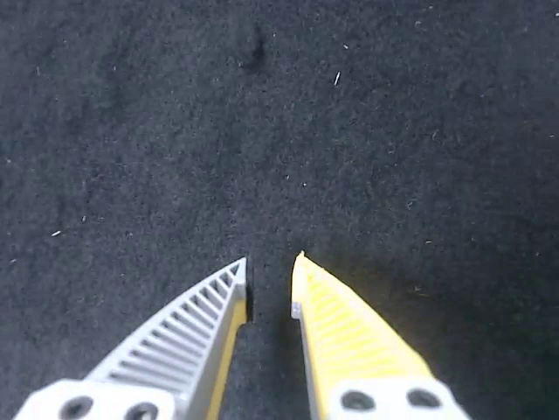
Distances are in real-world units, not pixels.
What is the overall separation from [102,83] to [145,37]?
27 millimetres

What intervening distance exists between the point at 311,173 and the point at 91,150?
3.56 inches

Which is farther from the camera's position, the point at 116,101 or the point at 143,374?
the point at 116,101

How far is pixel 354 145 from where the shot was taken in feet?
0.502

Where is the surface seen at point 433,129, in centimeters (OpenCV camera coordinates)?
(6.2, -2.8, 15.1)

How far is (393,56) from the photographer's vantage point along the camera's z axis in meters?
0.159

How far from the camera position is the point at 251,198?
0.153m

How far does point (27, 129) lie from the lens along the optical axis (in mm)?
168

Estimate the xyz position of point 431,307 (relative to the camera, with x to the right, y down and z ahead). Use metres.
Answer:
(0.056, 0.036, 0.139)

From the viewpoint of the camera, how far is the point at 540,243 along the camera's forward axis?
0.140m

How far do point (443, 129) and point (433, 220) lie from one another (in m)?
0.036

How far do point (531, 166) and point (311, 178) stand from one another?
3.14 inches

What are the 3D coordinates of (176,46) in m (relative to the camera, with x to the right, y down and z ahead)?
(-0.040, -0.067, 0.169)

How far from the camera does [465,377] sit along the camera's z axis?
134 millimetres

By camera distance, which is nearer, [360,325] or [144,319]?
[360,325]

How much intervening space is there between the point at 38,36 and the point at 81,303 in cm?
11.9

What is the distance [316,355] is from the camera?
0.291 ft

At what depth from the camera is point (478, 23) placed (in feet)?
0.520

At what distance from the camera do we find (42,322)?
152mm

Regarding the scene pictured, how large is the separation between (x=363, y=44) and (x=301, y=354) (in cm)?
12.2

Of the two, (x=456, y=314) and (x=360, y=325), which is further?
(x=456, y=314)
